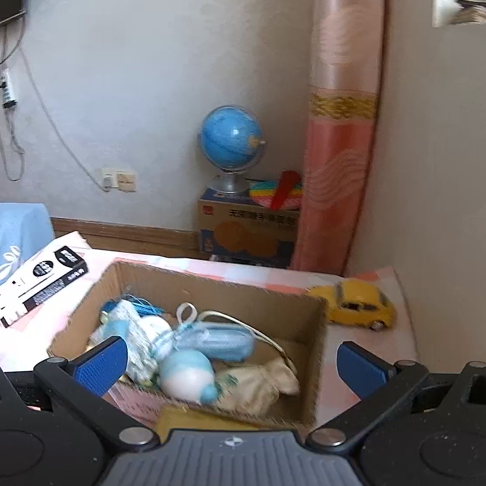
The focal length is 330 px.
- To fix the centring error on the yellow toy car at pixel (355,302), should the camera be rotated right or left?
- Right.
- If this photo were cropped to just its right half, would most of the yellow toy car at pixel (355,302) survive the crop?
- Yes.
